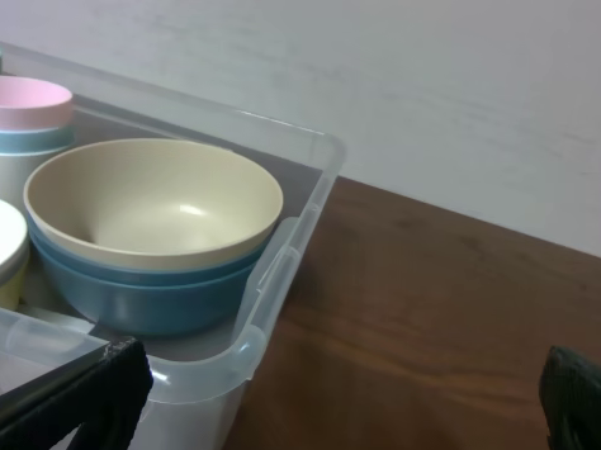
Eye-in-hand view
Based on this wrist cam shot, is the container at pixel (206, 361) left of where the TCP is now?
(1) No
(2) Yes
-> (2) Yes
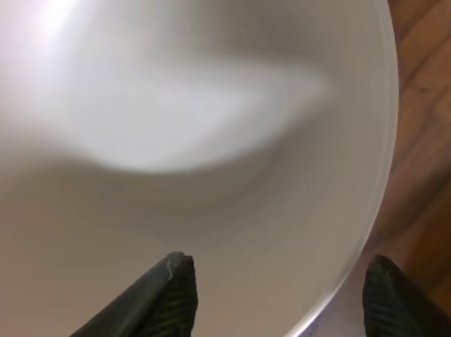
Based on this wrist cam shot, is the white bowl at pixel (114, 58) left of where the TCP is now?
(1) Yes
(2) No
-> (1) Yes
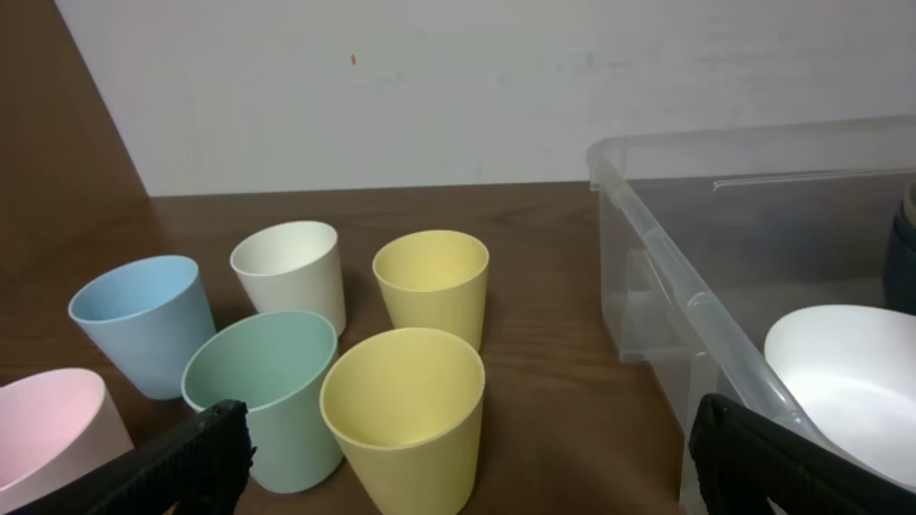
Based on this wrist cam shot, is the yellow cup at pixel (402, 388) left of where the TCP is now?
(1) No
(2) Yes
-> (2) Yes
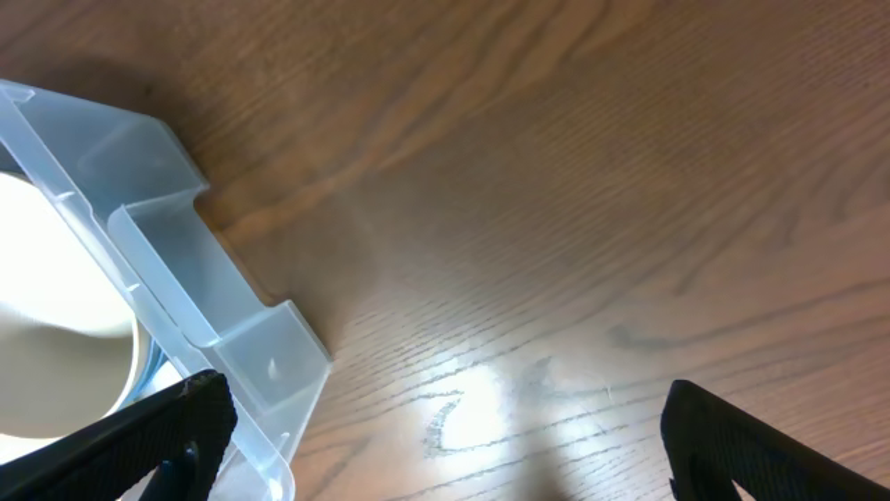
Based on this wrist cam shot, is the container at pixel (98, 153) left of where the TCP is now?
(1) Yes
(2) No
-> (1) Yes
